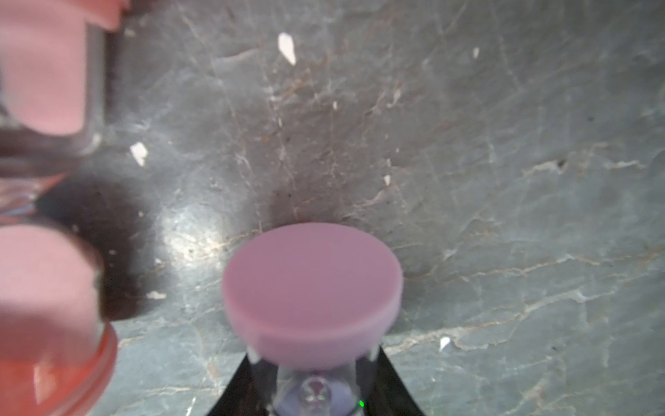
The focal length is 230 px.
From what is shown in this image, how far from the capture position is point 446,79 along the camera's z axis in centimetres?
6.9

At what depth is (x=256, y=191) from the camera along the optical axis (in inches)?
2.96

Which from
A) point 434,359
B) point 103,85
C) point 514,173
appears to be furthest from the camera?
point 434,359

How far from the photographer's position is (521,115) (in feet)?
0.248

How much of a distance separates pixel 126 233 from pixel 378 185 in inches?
3.29

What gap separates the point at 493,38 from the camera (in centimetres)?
6.7

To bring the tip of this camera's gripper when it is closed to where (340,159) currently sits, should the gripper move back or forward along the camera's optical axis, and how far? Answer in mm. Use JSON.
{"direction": "back", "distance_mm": 21}

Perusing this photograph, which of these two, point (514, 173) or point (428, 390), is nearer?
point (514, 173)

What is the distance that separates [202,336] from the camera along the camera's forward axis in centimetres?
9.3

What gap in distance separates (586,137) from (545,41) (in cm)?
3.7

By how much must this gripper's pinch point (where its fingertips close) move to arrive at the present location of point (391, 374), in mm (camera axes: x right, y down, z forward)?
(20, -5, -26)

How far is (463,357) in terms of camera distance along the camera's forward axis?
0.114 metres

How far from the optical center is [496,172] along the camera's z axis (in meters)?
0.082

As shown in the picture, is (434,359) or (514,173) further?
(434,359)

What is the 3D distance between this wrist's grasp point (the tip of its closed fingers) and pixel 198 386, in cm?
5.9

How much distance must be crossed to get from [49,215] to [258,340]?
74mm

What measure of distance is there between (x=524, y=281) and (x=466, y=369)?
51 millimetres

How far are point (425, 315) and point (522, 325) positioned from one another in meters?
0.052

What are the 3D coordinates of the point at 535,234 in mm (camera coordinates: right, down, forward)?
(86, 10, 93)

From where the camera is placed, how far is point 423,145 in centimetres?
7.6

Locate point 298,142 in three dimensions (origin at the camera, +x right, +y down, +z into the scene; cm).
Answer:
(-0.7, -1.9, 7.1)

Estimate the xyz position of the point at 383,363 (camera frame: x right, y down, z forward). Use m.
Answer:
(0.020, 0.046, 0.073)

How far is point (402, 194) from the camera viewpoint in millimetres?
81

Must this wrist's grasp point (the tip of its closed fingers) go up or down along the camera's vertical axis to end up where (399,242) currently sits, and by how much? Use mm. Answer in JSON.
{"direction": "up", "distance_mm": 39}

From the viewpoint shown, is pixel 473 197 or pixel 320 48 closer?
pixel 320 48

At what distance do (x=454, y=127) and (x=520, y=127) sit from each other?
0.91 inches

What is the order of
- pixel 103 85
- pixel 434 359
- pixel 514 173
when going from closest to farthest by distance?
1. pixel 103 85
2. pixel 514 173
3. pixel 434 359
